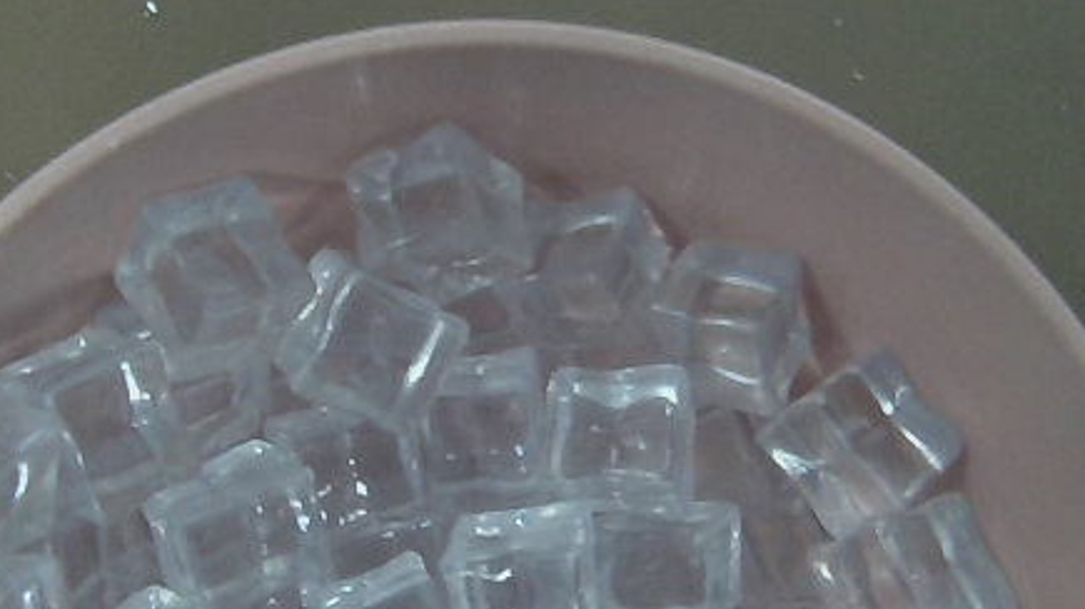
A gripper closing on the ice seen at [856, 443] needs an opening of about 28 millimetres.
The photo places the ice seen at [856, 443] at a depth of 217 millimetres.
